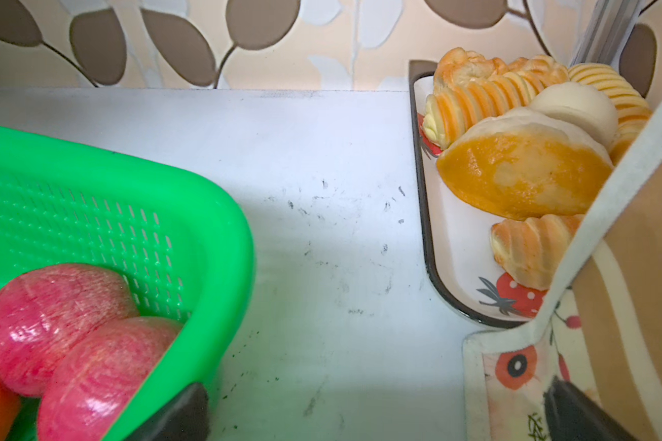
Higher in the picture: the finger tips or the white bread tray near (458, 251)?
the white bread tray near (458, 251)

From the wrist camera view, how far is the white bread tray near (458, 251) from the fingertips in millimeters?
about 170 mm

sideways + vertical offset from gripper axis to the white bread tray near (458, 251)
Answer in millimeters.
right 62 mm, then down 52 mm

